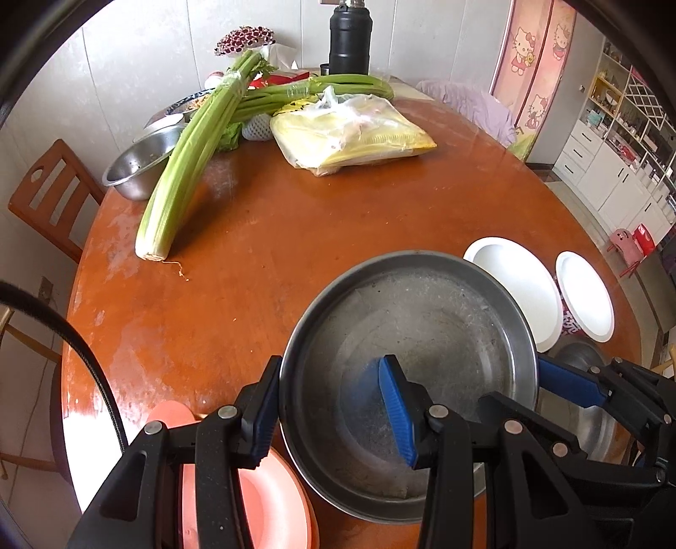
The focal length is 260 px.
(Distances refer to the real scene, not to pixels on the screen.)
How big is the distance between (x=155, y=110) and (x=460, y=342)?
111.2 centimetres

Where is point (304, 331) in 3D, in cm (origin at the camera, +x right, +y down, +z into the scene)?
(-1.3, 1.6, 11.3)

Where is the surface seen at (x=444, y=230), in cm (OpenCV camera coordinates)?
(12.3, -7.4, 26.9)

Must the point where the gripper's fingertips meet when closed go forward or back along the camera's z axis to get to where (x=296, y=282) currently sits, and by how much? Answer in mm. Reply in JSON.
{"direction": "forward", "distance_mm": 99}

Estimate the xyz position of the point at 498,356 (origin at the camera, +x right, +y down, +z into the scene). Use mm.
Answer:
(93, 35, 124)

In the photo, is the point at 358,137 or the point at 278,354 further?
the point at 358,137

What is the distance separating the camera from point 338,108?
11.46 inches

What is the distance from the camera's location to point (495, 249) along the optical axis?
19.4cm

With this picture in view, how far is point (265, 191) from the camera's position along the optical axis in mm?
294

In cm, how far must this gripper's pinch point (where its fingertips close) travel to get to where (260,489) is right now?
10.8

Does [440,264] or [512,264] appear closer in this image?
[440,264]

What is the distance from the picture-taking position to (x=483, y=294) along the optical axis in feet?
0.417

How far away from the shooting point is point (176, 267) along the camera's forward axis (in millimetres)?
237

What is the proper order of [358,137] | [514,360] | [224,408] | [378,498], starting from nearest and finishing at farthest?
[224,408]
[378,498]
[514,360]
[358,137]

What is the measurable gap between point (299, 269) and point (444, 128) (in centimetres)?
46.3

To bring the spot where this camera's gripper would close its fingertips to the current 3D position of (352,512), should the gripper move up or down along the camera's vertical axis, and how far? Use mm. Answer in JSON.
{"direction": "down", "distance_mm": 65}

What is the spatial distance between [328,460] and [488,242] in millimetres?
202

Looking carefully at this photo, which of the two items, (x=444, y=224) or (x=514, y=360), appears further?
(x=444, y=224)

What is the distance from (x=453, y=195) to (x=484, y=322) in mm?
242

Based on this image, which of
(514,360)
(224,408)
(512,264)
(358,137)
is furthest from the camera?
(358,137)

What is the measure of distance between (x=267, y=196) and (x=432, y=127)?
1.245 feet

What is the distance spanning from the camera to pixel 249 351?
197 millimetres

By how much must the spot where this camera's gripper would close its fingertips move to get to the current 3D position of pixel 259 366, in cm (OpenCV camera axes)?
(-5.9, 2.1, 6.1)

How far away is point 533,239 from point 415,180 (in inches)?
7.35

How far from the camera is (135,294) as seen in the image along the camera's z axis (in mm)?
220

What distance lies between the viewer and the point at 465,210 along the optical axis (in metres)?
0.290

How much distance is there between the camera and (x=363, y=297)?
12.8 cm
